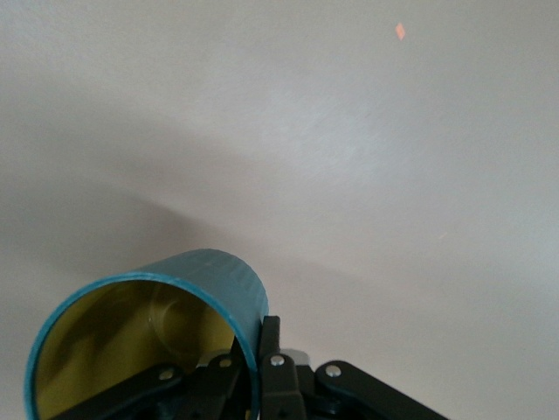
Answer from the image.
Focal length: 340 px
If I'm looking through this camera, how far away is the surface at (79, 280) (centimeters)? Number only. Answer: 30.2
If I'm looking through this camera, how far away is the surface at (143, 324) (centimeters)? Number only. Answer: 18.5
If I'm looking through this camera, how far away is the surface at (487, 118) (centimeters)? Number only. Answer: 31.0
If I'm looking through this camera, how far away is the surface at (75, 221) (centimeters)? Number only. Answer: 29.1
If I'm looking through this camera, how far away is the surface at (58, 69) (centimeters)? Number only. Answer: 26.5
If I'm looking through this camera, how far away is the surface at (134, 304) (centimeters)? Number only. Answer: 17.8
